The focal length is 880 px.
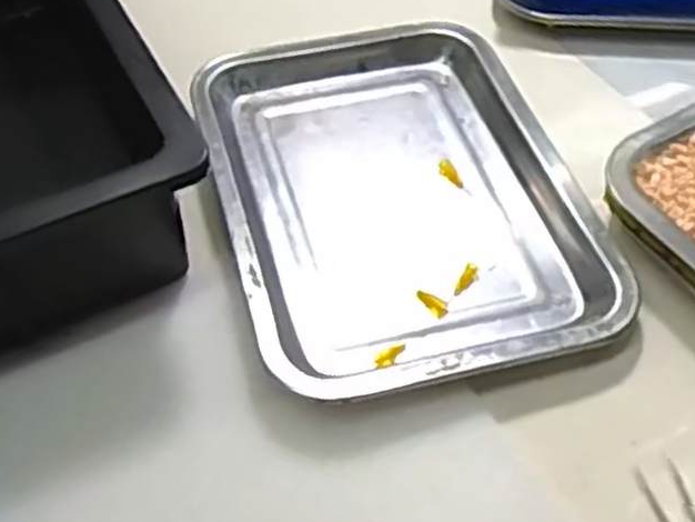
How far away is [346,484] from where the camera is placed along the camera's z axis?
1.238 ft

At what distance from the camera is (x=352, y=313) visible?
43.4 cm

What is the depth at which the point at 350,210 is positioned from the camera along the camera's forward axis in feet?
1.60

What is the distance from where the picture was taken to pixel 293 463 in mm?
381

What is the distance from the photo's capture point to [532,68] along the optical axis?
21.84 inches

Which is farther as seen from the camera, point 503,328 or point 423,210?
point 423,210

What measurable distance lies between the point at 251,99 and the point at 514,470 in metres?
0.28

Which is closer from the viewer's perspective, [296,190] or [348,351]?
[348,351]

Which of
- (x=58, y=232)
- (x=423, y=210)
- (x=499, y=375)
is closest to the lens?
(x=58, y=232)

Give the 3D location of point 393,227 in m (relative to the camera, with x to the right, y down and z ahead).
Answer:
(0.025, -0.018, 0.483)

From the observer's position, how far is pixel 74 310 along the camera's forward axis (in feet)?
1.37

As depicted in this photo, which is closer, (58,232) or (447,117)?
(58,232)

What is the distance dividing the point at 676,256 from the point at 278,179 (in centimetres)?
21.2

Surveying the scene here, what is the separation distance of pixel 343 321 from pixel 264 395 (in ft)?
0.19

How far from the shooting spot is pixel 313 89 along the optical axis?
21.83 inches

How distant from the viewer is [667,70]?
1.857ft

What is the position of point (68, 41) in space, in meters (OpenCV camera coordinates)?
(-0.181, -0.142, 0.566)

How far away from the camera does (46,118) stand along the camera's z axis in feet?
1.81

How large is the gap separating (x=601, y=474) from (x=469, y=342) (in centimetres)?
8.4

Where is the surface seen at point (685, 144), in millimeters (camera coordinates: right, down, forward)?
(175, -60, 471)

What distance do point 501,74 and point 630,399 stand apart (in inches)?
8.70

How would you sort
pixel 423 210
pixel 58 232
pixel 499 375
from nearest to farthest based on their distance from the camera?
pixel 58 232 < pixel 499 375 < pixel 423 210
